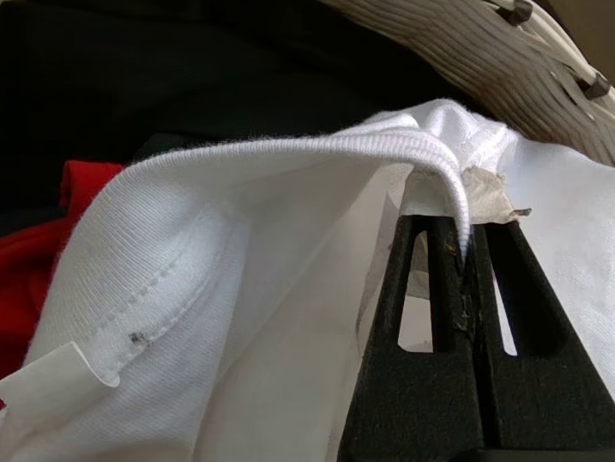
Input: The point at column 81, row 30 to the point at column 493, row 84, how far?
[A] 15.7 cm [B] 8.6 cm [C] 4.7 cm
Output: [A] 15.7 cm
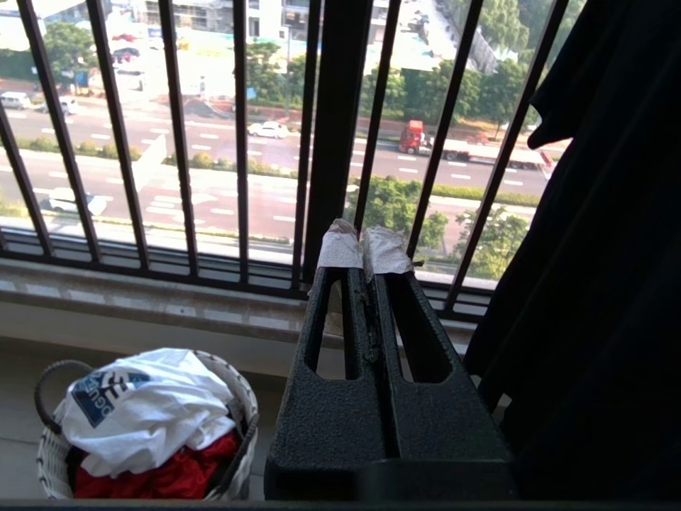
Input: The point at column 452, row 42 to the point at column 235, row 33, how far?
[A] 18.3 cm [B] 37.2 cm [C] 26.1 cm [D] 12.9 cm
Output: [B] 37.2 cm
